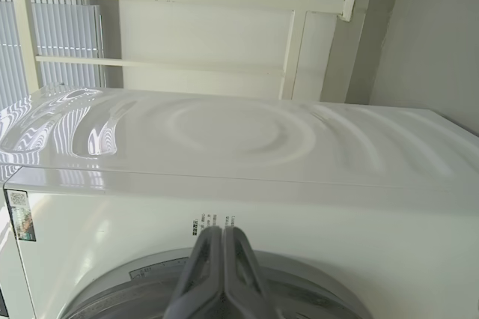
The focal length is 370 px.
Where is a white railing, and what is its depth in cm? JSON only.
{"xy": [299, 4], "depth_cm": 96.4}
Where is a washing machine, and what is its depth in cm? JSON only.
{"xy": [419, 239], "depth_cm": 39.0}
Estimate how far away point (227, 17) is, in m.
1.02
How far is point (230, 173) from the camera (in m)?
0.42
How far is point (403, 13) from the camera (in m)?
0.84
